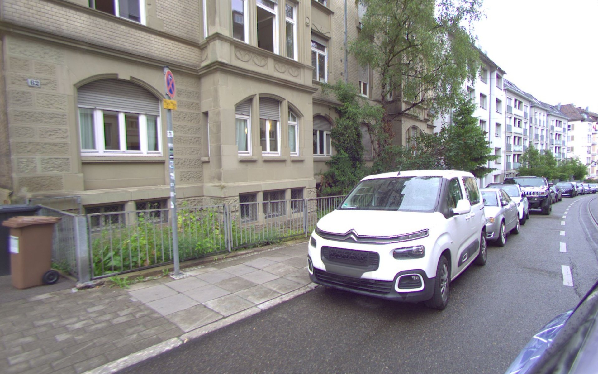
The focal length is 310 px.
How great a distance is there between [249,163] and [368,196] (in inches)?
182

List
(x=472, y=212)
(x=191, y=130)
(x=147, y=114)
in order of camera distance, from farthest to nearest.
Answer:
(x=191, y=130)
(x=147, y=114)
(x=472, y=212)

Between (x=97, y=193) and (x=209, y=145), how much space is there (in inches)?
127

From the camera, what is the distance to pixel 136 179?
8159 mm

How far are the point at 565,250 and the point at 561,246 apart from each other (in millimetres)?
650

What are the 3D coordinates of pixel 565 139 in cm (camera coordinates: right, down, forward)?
(6179, -969, 7072)

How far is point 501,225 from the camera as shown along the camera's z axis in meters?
7.47

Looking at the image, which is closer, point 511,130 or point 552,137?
point 511,130

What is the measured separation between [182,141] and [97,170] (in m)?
2.32

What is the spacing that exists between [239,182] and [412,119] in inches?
541

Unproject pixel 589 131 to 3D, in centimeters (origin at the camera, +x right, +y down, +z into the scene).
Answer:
(7241, -1225, 7606)

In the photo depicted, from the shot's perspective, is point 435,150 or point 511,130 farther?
point 511,130

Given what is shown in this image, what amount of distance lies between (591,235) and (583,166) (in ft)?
254

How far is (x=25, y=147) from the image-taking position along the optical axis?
6.38 meters

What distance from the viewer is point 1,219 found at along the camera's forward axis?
475cm

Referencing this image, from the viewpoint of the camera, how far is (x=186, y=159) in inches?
359

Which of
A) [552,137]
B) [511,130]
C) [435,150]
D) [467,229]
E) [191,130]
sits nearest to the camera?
[467,229]

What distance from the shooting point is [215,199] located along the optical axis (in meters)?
9.03

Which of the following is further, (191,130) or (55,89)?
(191,130)

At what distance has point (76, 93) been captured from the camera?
704 cm

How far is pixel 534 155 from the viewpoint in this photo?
42.7 metres

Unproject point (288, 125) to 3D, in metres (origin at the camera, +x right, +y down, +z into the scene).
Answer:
(-0.23, -1.99, 10.97)

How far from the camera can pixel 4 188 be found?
25.2 ft
